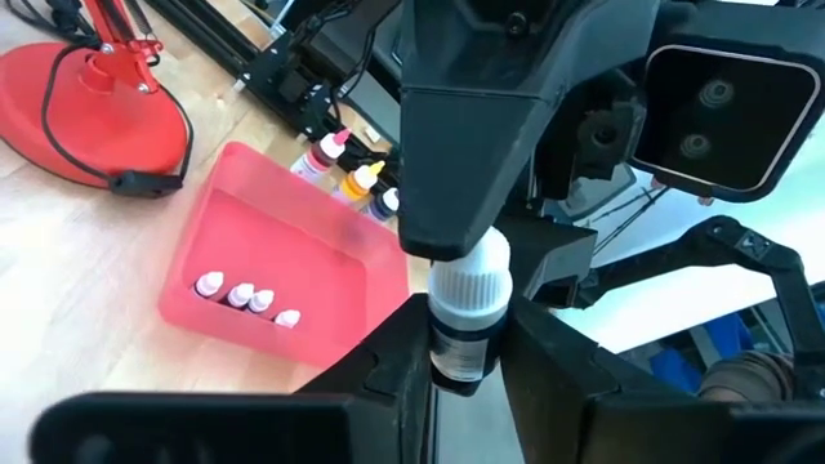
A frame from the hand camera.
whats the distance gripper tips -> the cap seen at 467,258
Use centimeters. 3
